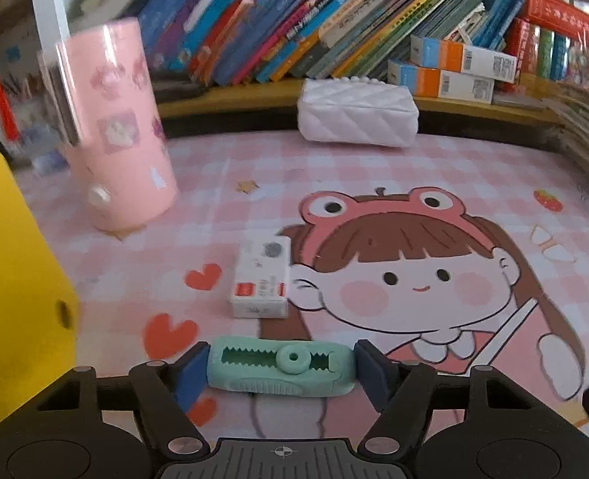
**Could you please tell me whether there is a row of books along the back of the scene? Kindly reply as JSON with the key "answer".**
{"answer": "yes"}

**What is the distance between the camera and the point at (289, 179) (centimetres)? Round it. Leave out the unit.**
30

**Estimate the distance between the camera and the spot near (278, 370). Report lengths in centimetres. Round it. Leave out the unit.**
14

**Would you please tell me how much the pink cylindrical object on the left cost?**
I can't tell from the photo.

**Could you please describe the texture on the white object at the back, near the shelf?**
It has a quilted pattern of diamond shapes.

